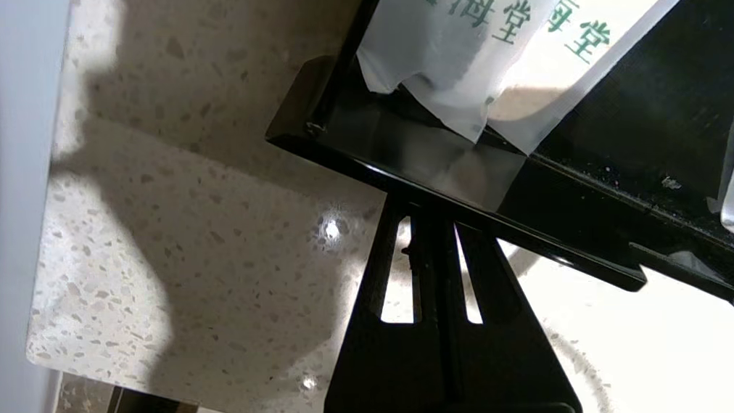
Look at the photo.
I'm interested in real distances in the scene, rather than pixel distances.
Distance (the point at (89, 219), the point at (634, 371)):
221 millimeters
the point at (133, 371) compared to the point at (181, 151), nearer:
The point at (181, 151)
further back: the point at (108, 282) or the point at (299, 398):
The point at (299, 398)
the point at (108, 282) to the point at (615, 366) dist:
203 millimeters
camera range to the point at (615, 366):
196 millimeters
